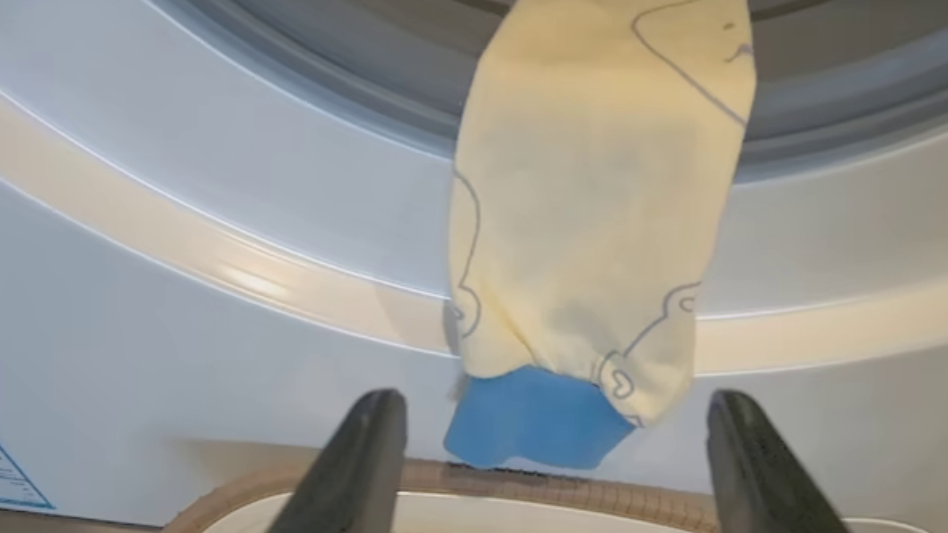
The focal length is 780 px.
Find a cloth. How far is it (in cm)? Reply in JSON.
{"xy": [608, 104], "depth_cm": 20.1}
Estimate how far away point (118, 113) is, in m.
0.223
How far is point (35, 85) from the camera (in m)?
0.216
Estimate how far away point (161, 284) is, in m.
0.255
